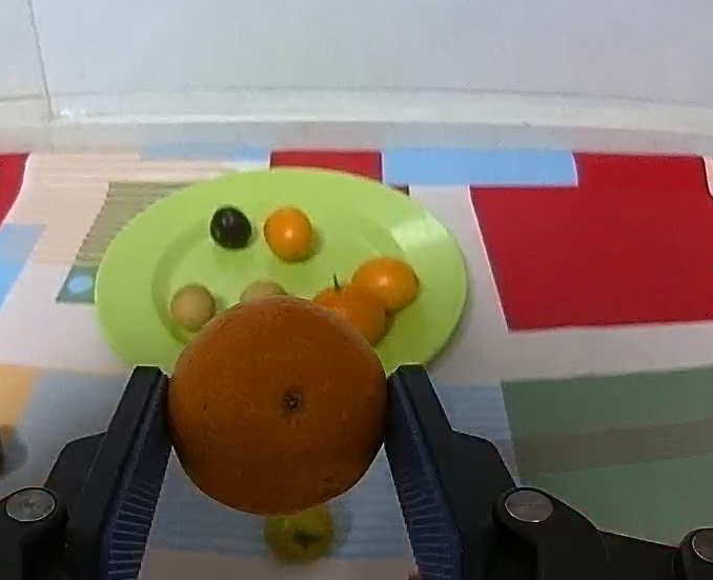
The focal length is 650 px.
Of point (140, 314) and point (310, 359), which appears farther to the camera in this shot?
point (140, 314)

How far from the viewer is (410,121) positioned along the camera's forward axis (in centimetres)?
48.0

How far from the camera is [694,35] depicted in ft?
1.47

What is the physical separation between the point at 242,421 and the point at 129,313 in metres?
0.27

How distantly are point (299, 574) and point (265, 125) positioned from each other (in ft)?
1.10

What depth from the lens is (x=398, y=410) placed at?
0.360 ft

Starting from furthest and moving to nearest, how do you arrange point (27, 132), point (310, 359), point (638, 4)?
point (27, 132), point (638, 4), point (310, 359)

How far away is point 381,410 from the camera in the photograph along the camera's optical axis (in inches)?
4.54

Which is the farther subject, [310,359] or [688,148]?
[688,148]

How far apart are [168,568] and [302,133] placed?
0.34m

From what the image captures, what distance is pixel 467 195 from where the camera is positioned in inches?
18.56

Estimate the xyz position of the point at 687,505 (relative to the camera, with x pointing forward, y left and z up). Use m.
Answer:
(0.278, -0.164, -0.109)

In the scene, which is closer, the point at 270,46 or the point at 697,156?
the point at 270,46

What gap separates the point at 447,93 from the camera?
482 mm

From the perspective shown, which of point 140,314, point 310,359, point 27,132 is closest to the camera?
point 310,359

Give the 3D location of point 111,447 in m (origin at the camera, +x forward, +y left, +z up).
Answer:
(0.090, 0.036, -0.024)

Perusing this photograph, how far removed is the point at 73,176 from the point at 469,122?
0.31 meters

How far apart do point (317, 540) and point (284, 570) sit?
0.96 inches

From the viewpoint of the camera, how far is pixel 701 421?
1.040ft

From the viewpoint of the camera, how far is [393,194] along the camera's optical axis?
0.44 metres

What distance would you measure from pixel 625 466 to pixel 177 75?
1.340 ft

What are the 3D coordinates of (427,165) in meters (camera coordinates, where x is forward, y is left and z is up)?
(0.483, -0.055, 0.093)

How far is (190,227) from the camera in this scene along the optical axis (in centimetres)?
41.6
